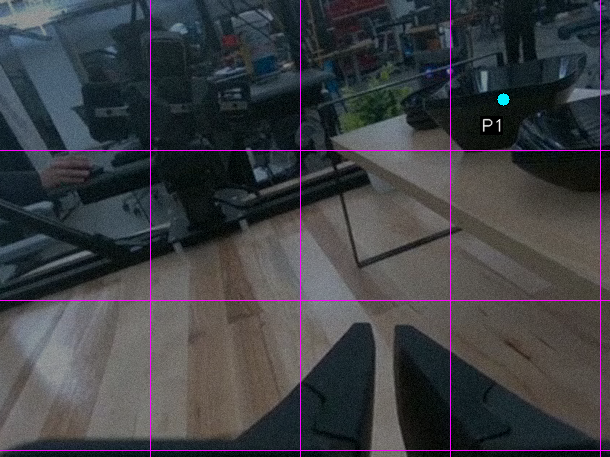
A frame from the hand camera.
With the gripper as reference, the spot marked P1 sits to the right.
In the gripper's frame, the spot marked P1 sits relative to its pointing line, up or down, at 5 cm up.
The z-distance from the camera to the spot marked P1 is 27 cm.
